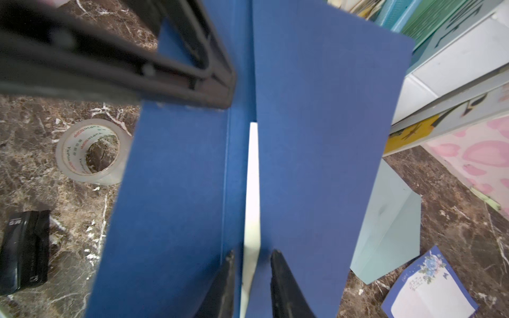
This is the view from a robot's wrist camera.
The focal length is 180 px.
The approach-axis offset between the TCP and the tape roll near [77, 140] is 21.1 centimetres.
Aligning the TCP with the tape roll requires a shift to the left.
